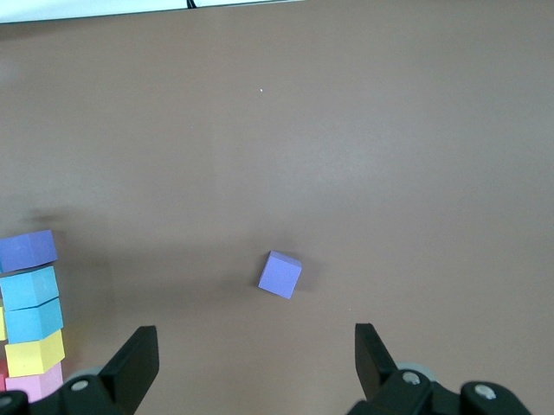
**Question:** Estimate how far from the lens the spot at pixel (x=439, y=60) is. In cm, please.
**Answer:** approximately 62.0 cm

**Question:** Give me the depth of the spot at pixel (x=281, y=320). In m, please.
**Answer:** approximately 0.651 m

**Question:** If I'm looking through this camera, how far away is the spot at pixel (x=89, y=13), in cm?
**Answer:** approximately 62.4 cm

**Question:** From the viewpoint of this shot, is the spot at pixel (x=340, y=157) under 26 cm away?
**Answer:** no

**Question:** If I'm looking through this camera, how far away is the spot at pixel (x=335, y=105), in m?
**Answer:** approximately 0.627 m

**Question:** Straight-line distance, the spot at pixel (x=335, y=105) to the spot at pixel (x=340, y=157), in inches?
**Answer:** approximately 3.8 in

